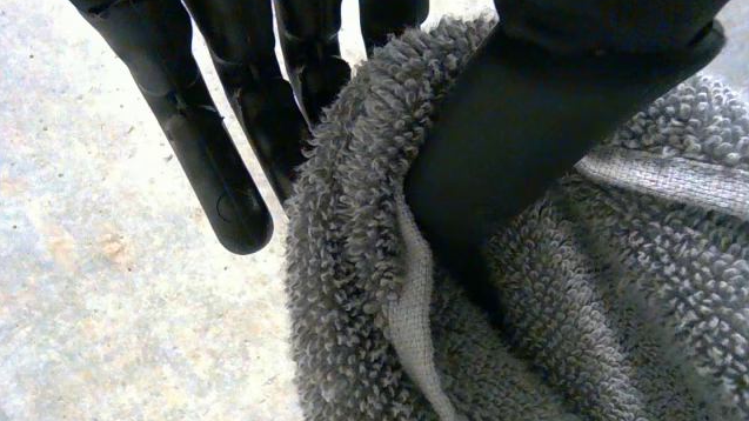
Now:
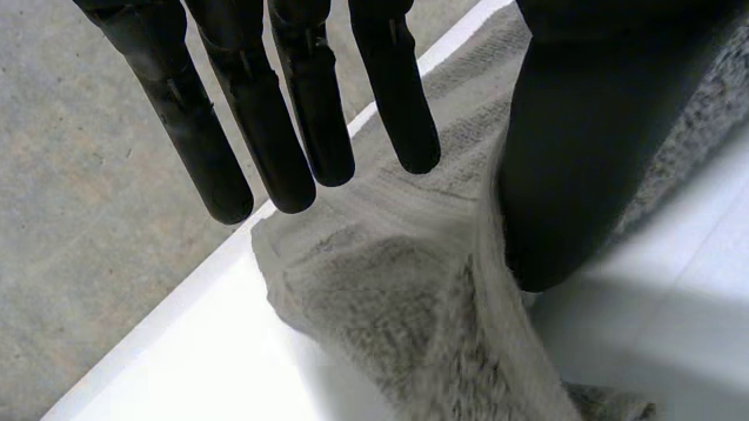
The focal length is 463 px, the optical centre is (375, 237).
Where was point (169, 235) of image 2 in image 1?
out of view
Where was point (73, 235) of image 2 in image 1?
out of view
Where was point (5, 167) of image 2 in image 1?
[109, 412]
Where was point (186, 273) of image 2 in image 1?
out of view
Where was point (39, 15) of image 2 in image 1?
[177, 300]
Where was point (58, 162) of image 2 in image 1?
[149, 413]
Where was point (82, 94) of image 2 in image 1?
[187, 361]
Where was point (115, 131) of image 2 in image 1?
[202, 393]
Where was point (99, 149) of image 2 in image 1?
[184, 407]
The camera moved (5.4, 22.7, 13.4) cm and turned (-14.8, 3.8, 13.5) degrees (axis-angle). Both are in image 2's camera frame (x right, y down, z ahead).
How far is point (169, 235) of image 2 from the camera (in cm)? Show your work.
Match in image 1: out of view, so can't triangulate
Estimated depth: about 56.5 cm
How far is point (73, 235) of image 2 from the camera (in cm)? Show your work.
Match in image 1: out of view, so can't triangulate
Estimated depth: about 52.4 cm
